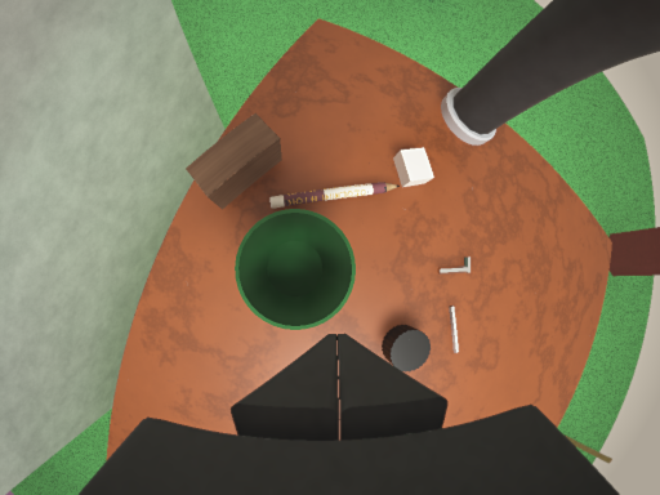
Input: The cap located at <406, 347> and the block located at <236, 161>: which is further from the camera?
Output: The cap
Input: Need to know if the spot at pixel <401, 50> is further from the camera than the cup located at <295, 270>. Reply YES or NO.
Output: YES
Input: Which is the closer of the two, the marker located at <330, 194> or the spot at pixel <574, 253>?
Output: The marker located at <330, 194>
